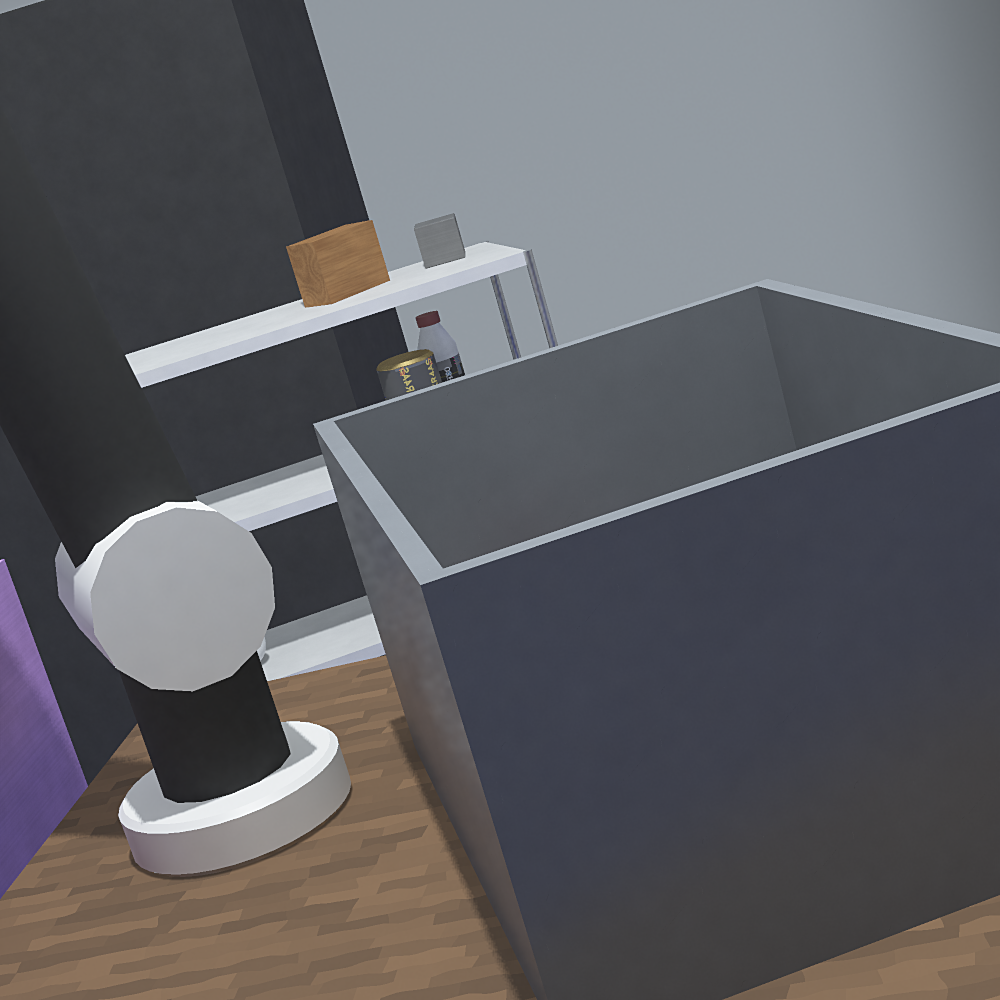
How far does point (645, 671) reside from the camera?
2.429 feet

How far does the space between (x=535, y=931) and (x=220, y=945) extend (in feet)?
0.888

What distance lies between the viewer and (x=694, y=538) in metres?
0.733

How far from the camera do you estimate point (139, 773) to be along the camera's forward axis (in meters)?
1.247

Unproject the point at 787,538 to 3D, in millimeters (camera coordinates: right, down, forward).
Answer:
(118, 16, 741)

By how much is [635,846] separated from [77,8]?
2422mm

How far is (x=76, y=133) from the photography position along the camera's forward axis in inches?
115.37

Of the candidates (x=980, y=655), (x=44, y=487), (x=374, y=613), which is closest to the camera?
(x=980, y=655)

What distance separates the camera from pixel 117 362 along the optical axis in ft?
3.350

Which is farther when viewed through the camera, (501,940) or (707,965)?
(501,940)

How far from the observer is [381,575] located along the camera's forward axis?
3.040 feet

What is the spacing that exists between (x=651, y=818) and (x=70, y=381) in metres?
0.435

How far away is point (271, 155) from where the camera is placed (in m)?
2.899

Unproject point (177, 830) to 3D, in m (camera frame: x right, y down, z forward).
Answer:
(-0.187, 0.191, 1.045)

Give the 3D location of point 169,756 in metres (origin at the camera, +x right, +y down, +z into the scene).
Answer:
(-0.195, 0.152, 1.066)

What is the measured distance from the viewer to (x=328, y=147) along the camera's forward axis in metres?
3.212

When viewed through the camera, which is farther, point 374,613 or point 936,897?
point 374,613

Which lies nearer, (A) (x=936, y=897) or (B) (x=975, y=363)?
(A) (x=936, y=897)

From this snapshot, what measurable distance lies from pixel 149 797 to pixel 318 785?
0.111m

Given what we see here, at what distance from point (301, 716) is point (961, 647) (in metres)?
0.608

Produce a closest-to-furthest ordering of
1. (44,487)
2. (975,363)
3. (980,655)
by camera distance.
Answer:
(980,655) → (975,363) → (44,487)

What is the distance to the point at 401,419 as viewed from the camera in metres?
1.095

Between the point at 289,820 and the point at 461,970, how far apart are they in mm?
219
